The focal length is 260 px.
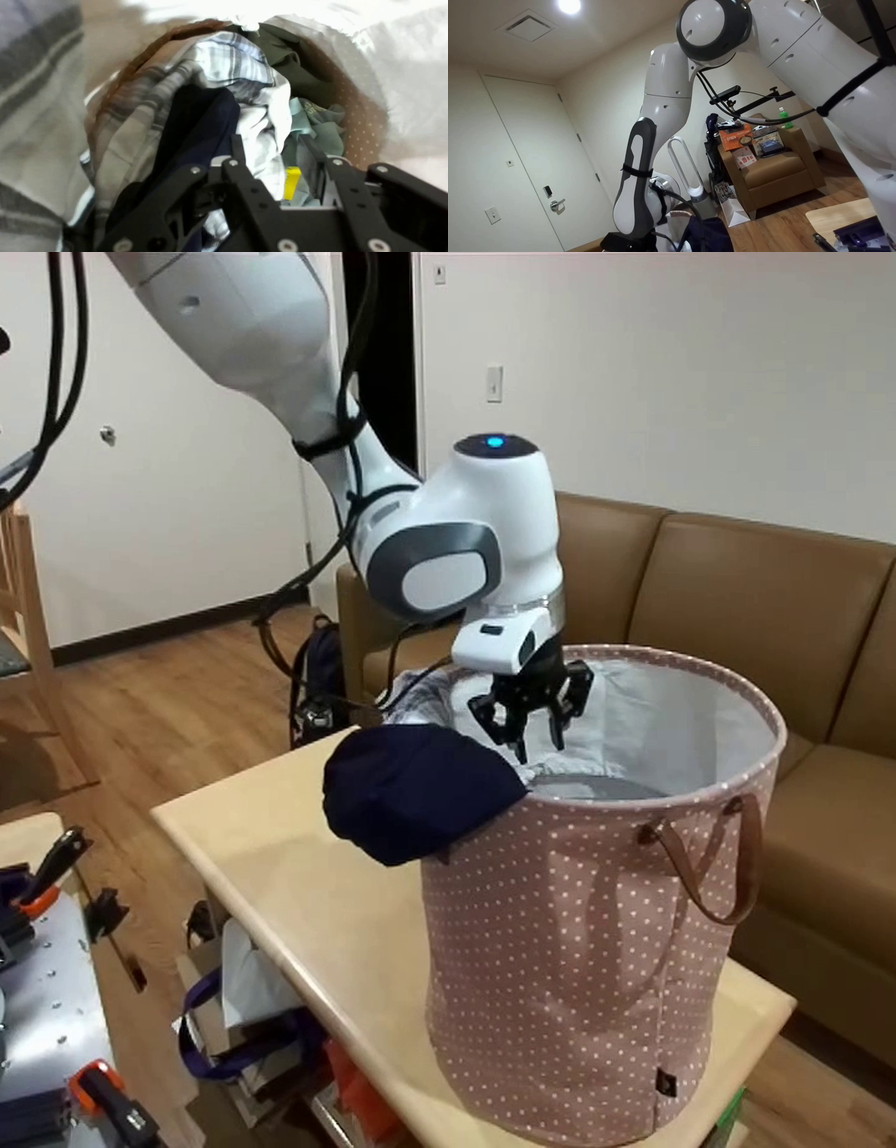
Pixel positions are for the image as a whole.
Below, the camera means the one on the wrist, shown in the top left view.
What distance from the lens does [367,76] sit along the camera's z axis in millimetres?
318

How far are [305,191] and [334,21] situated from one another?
205 millimetres

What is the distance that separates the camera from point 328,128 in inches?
13.71

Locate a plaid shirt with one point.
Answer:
[227, 63]

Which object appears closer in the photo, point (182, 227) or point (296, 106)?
point (182, 227)

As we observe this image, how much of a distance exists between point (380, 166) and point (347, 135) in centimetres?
29.3

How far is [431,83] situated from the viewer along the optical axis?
9.90 inches

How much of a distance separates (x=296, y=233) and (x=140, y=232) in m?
0.049

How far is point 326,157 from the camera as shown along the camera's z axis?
136 millimetres

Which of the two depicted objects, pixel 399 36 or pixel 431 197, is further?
pixel 399 36

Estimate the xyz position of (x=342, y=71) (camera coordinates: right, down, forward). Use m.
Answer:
(0.161, -0.077, 0.354)

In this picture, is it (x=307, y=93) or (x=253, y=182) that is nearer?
(x=253, y=182)

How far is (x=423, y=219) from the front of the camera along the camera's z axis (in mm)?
100

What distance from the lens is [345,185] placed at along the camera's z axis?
0.101 m

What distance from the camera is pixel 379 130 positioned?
33.9 centimetres

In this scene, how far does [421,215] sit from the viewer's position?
10.1 centimetres

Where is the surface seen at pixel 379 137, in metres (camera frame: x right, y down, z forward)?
(0.203, 0.015, 0.340)
